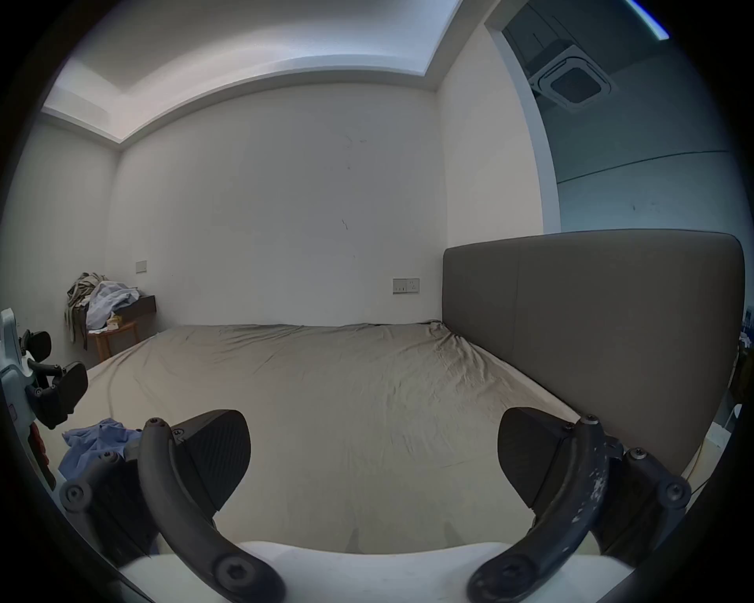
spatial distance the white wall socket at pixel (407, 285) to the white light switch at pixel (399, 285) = 1.9 inches
